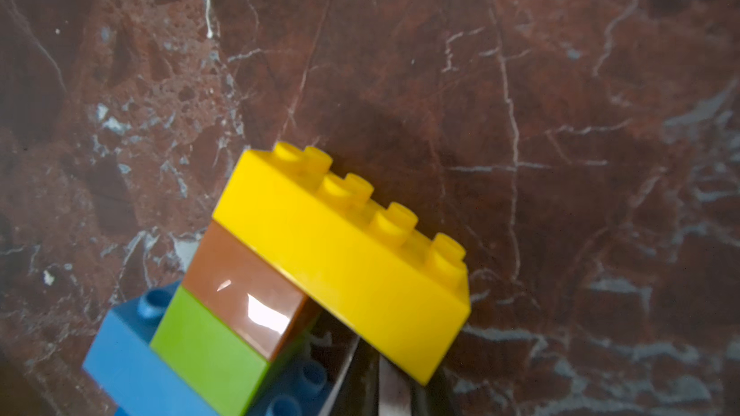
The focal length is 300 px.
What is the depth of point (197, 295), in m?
0.08
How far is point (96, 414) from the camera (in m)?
0.13
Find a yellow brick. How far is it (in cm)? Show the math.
Position in the image: (389, 279)
Edges: (241, 157), (459, 329)
Size in pixels = √((459 - 241)² + (329 - 157)²) = 278 px
Actual size ≈ 6.3 cm
Distance from the camera = focal length × actual size / size in pixels = 300 × 6.3 / 278 = 6.8 cm
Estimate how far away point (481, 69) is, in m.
0.09
